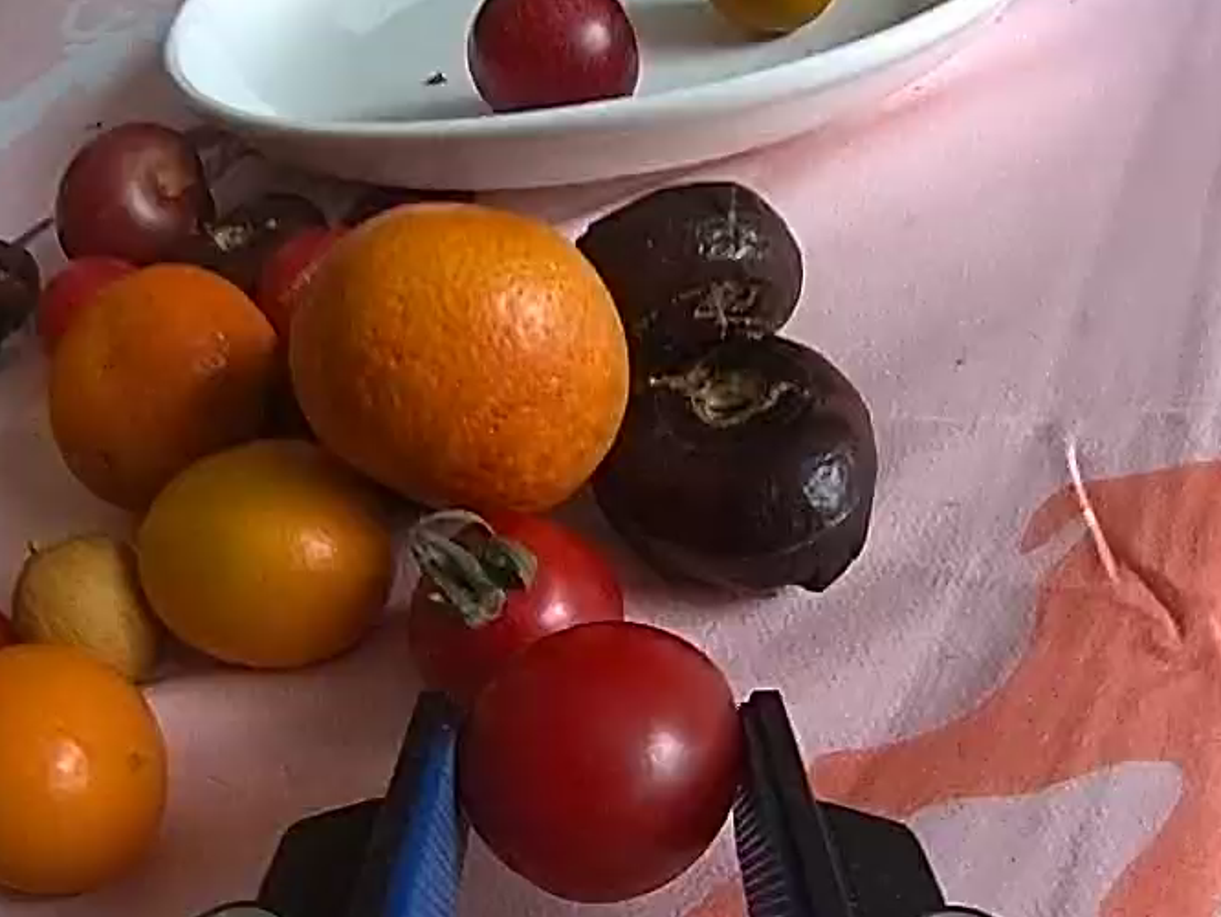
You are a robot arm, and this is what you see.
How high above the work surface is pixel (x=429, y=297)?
It's 49 millimeters up.
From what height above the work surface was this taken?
The camera is at 129 millimeters.
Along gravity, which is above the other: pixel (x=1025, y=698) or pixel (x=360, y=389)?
It's pixel (x=360, y=389).
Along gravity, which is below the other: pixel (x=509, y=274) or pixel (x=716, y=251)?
It's pixel (x=716, y=251).
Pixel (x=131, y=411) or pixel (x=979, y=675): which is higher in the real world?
Pixel (x=131, y=411) is higher.
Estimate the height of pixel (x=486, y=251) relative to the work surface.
It's 49 millimeters up.
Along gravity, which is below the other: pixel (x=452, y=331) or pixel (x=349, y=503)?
It's pixel (x=349, y=503).
